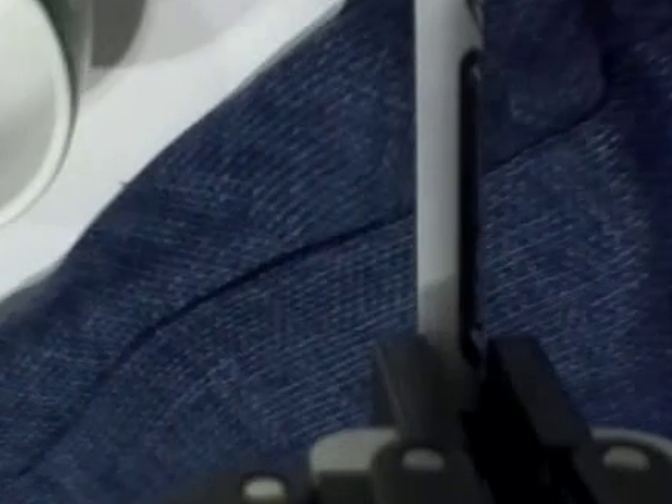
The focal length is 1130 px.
How do the spot at pixel (x=22, y=196) and the spot at pixel (x=168, y=159) compare, which is closer to the camera?
Answer:
spot at pixel (x=22, y=196)
Which has the larger distance to the camera, the spot at pixel (x=614, y=224) or the spot at pixel (x=67, y=404)?
Answer:
spot at pixel (x=67, y=404)
what depth is the spot at pixel (x=305, y=262) at
[cm] Round it.
Answer:
38
